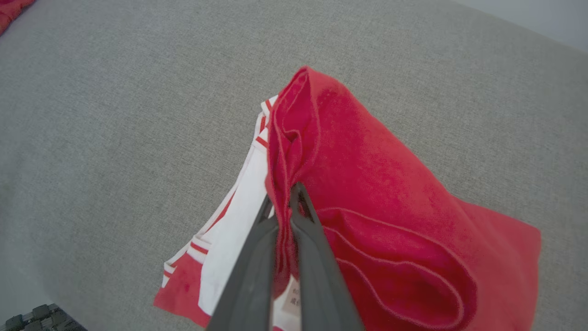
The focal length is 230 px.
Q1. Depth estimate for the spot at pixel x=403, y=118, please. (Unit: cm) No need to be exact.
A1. 19

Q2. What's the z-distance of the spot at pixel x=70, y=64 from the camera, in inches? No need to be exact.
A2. 9

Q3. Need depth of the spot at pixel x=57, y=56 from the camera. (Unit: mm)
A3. 228

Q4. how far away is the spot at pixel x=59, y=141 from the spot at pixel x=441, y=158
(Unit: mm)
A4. 341

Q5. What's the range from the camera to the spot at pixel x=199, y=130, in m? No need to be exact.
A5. 0.19

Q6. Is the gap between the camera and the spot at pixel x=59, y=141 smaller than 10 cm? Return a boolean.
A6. False

